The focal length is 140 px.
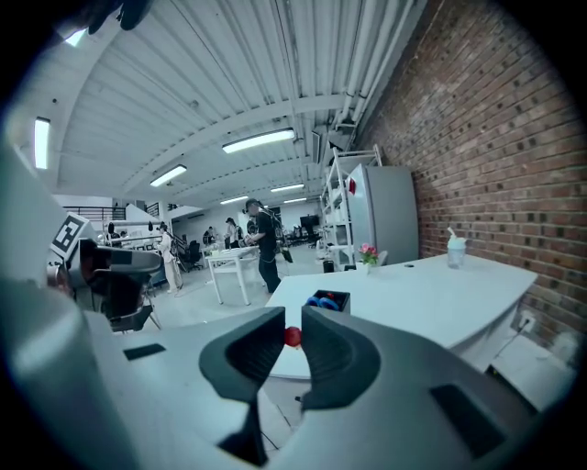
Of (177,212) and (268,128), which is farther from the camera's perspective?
(177,212)

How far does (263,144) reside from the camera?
2.673m

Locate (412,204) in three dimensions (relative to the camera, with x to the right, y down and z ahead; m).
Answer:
(1.138, -0.301, 1.079)

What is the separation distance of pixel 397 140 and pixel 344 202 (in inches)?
39.19

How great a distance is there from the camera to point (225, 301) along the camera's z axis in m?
2.059

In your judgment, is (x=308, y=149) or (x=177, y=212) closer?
(x=308, y=149)

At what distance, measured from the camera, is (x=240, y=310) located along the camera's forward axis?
1.759 meters

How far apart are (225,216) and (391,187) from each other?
474.2 centimetres

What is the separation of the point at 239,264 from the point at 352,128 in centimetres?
285.8

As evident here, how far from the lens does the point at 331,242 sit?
3250 millimetres

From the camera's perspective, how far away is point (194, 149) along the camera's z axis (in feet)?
7.113

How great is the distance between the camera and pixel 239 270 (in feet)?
6.099

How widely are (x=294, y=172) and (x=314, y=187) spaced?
32.78 inches

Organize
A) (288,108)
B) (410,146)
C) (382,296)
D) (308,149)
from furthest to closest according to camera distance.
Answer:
(308,149)
(288,108)
(410,146)
(382,296)

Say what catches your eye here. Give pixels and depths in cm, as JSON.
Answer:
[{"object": "pen holder", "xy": [329, 300], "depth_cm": 25.4}]

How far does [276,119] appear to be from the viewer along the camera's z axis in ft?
6.423

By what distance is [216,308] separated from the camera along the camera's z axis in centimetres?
183.0

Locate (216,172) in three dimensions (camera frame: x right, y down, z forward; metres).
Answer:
(-2.151, -1.766, 3.365)
